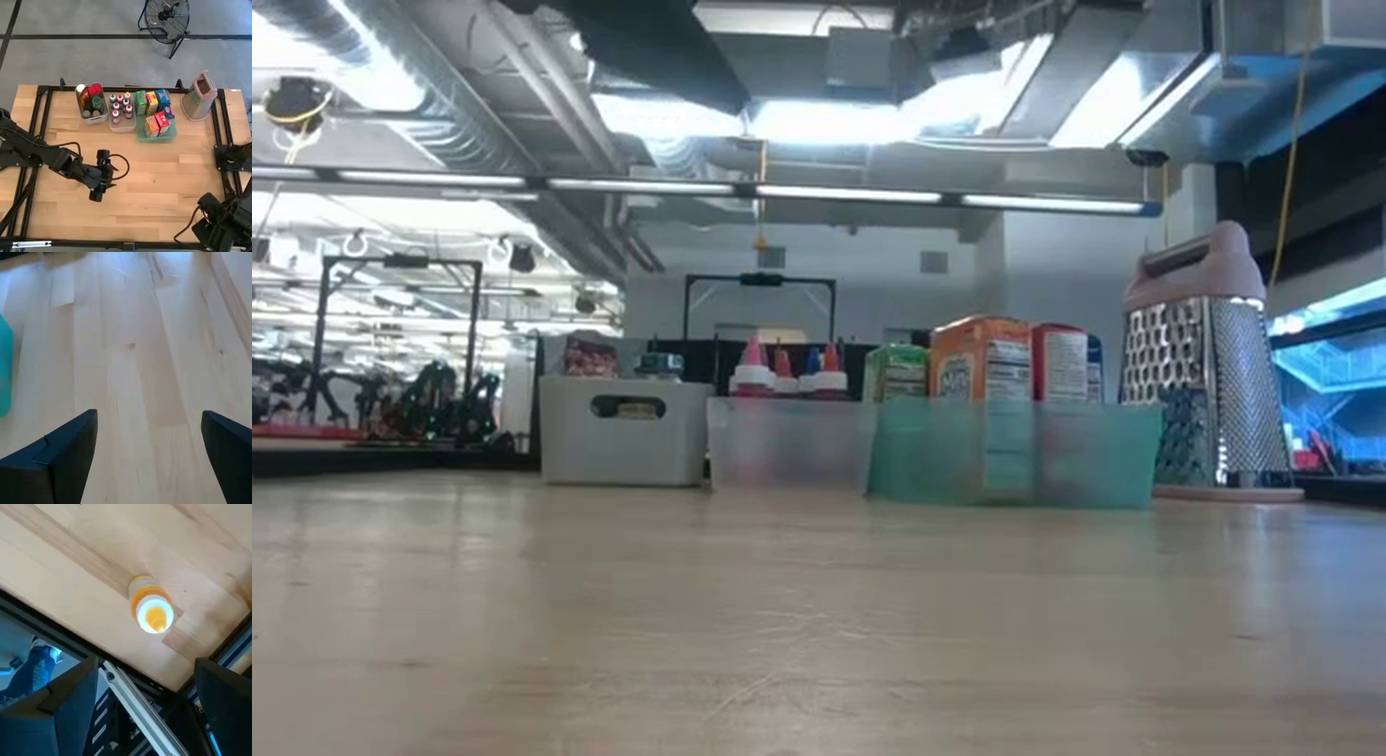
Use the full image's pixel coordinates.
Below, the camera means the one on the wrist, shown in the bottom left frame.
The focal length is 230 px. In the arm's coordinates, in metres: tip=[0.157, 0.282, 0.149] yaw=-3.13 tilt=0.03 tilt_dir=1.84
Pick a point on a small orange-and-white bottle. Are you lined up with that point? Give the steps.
Small orange-and-white bottle: pixel (150, 605)
Going straight down, the gripper lands at: (140, 618)
Error right in the image: about 0.007 m
Error up in the image: about 0.009 m
Image right, in the arm's axes = (cos(yaw), sin(yaw)) = (cos(-3.13), sin(-3.13)) = (-1.000, -0.012)
Image up, in the arm's axes = (-sin(yaw), cos(yaw)) = (0.012, -1.000)
Move = error right * image right + error up * image up = 0.007 * (-1.000, -0.012) + 0.009 * (0.012, -1.000) = (-0.007, -0.009) m
Target = tip + move = (0.157, 0.282) + (-0.007, -0.009) = (0.150, 0.273) m
Length of the move = sqrt((-0.007)^2 + (-0.009)^2) = 0.011 m
Lined up (within 0.02 m)? 0.011 < 0.02, so yes
